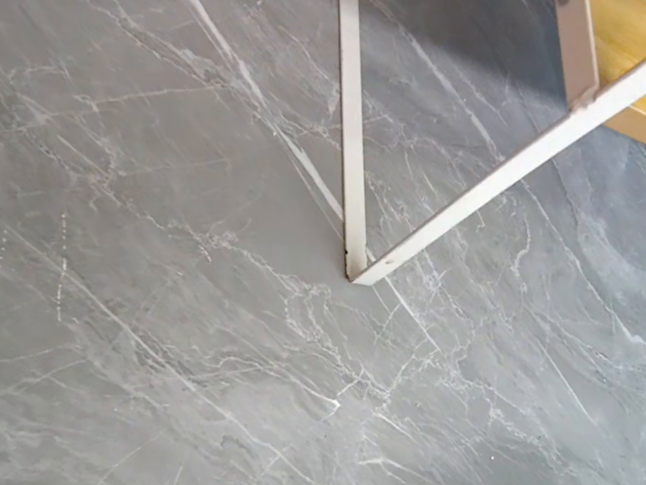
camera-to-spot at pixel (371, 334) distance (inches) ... 12
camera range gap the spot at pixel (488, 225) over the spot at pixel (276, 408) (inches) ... 4
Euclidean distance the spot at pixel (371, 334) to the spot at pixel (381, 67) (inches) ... 6
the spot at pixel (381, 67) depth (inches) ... 15
